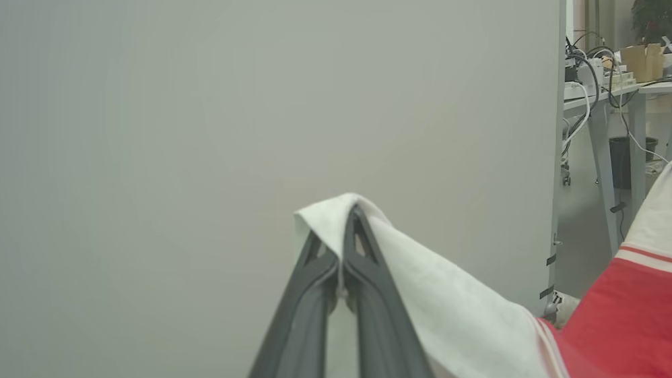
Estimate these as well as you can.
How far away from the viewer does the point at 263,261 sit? Around 0.478 m
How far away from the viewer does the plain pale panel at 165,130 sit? Around 0.394 m
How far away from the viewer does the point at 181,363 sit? Around 0.457 m
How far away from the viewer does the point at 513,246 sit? Around 0.717 m
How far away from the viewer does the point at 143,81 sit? Around 0.373 m
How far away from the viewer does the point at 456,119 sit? Around 0.582 m
